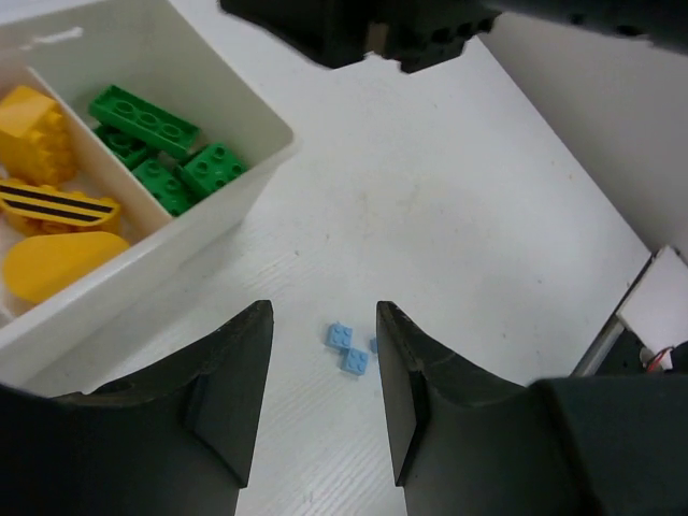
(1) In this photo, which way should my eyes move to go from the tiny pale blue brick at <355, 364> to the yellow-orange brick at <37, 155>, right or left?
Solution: left
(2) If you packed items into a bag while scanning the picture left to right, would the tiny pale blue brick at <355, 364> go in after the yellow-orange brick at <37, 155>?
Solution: yes
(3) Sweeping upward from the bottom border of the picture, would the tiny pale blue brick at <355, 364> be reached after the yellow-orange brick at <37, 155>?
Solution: no
